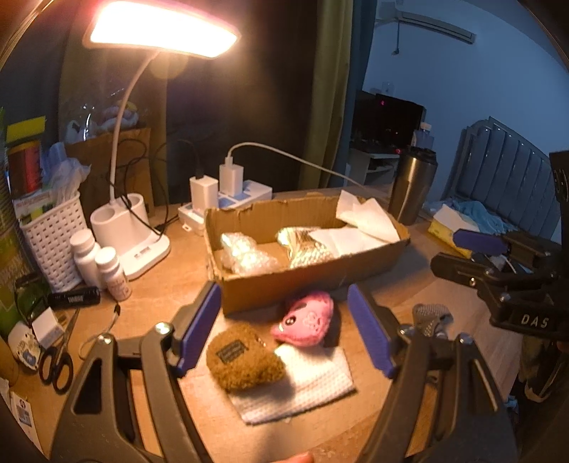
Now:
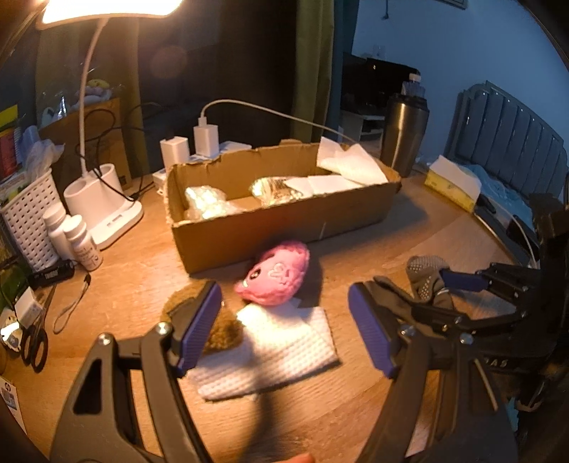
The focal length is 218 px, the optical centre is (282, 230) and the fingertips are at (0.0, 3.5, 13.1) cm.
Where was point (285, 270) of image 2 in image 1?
[316, 319]
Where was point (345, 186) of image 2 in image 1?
[362, 241]
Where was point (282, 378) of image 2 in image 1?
[312, 404]
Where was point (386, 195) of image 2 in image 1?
[397, 250]
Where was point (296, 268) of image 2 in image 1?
[324, 316]
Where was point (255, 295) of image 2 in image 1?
[291, 338]
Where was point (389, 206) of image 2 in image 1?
[397, 257]
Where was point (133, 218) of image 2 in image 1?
[162, 253]
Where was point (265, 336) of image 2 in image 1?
[298, 371]
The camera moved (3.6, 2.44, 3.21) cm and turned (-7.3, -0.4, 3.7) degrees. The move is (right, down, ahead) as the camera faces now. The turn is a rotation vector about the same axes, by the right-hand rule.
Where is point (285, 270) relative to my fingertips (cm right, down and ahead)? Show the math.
Match in image 1: (316, 319)
Lens distortion: too large to triangulate
Depth ~ 16.8 cm
Right of the camera = (x - centre x) * depth / focal length = (285 - 282) * 16.8 / 218 = 0.2 cm
Down from the camera = (y - centre y) * depth / focal length = (270 - 230) * 16.8 / 218 = 3.1 cm
From the fingertips = (right, down, depth) - fingertips = (0.2, 3.1, 16.8) - (0.0, 3.5, 13.1) = (0.2, -0.4, 3.7) cm
Between the fingers? no
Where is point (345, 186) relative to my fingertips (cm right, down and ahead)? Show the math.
Match in image 1: (362, 241)
Lens distortion: too large to triangulate
Depth ~ 27.3 cm
Right of the camera ~ 8.2 cm
Down from the camera ~ -5.7 cm
From the fingertips = (right, down, depth) - fingertips = (8.2, -5.7, 27.3) - (0.0, 3.5, 13.1) = (8.2, -9.2, 14.2) cm
Between the fingers? no
